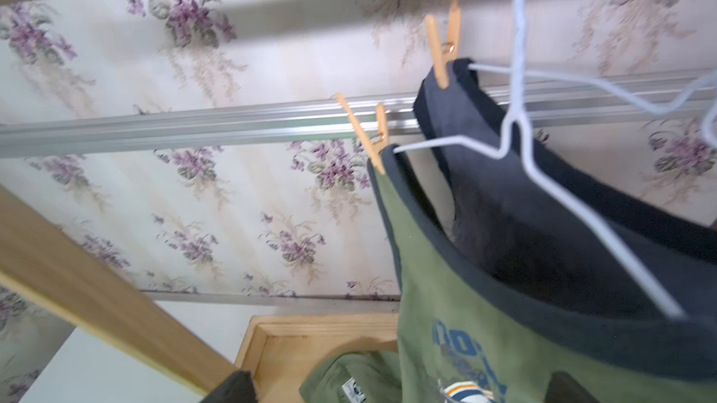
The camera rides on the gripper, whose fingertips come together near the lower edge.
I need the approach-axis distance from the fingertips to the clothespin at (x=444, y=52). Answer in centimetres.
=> 24.7 cm
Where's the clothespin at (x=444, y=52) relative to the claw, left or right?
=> right
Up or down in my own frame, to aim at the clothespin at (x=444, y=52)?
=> up
